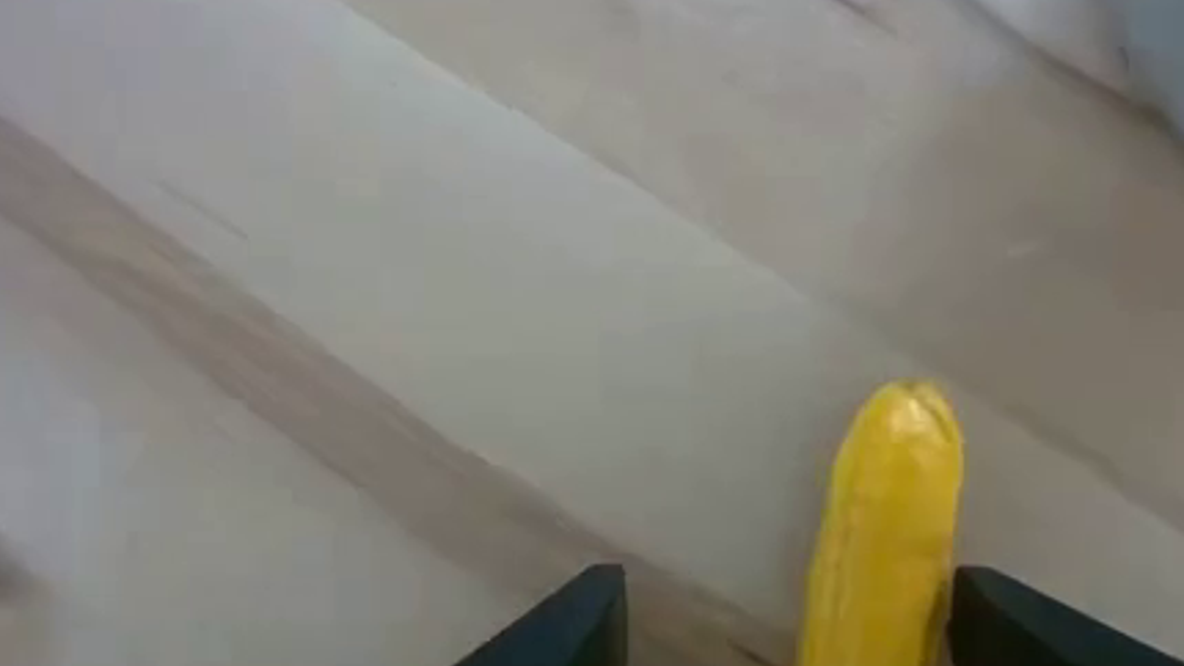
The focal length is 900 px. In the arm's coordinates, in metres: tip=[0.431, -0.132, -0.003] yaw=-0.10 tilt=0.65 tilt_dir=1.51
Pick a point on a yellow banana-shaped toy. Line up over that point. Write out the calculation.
Yellow banana-shaped toy: at (882, 562)
Where the gripper would land: (815, 601)
Gap right in the picture ≈ 0.007 m
Gap up in the picture ≈ 0.004 m
Picture right, in the arm's axes = (cos(yaw), sin(yaw)) = (cos(-0.10), sin(-0.10)) = (0.995, -0.100)
Picture up, in the arm's axes = (-sin(yaw), cos(yaw)) = (0.100, 0.995)
Move = gap right · picture right + gap up · picture up = 0.007 · (0.995, -0.100) + 0.004 · (0.100, 0.995) = (0.007, 0.003) m
Goal = tip + move = (0.431, -0.132) + (0.007, 0.003) = (0.438, -0.129) m
Distance to move = √(0.007² + 0.003²) = 0.008 m
Lined up already (within 0.02 m)? 0.008 < 0.02, so yes
